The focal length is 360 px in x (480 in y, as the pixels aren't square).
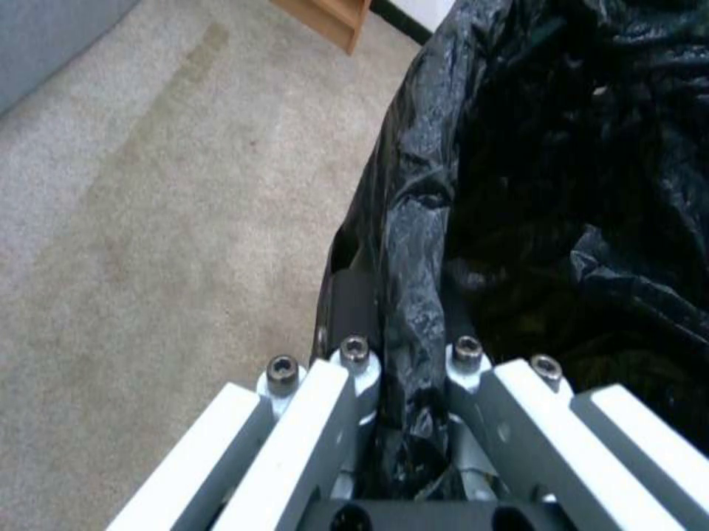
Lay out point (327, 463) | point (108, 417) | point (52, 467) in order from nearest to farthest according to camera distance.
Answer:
point (327, 463)
point (52, 467)
point (108, 417)

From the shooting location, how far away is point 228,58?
75.3 centimetres

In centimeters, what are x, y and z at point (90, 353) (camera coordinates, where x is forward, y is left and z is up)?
(39.7, 29.2, -7.4)

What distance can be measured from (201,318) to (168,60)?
41.7 cm

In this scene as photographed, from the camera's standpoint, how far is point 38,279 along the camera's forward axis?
40.7 centimetres

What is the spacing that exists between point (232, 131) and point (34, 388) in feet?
1.370

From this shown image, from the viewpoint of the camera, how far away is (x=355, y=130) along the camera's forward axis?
2.745 ft

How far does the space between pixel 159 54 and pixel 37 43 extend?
211mm

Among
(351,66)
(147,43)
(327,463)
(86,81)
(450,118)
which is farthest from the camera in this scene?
(351,66)

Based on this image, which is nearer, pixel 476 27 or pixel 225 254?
pixel 476 27

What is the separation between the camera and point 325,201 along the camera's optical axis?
0.682 metres

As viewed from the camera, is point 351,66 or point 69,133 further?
point 351,66

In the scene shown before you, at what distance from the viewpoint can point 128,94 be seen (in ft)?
1.936

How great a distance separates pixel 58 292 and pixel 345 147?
21.26 inches

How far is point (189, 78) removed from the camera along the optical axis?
672 mm

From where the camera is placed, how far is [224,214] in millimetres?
568

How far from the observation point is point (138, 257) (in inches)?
18.62

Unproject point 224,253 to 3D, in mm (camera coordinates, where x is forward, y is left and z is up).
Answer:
(534, 191, 12)

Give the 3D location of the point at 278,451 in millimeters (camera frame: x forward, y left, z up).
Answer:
(64, 13, -25)

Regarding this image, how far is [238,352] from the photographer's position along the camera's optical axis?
474 mm

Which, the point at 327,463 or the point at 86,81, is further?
the point at 86,81

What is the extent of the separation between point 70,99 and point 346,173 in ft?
1.518

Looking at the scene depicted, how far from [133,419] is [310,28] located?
84.7 centimetres
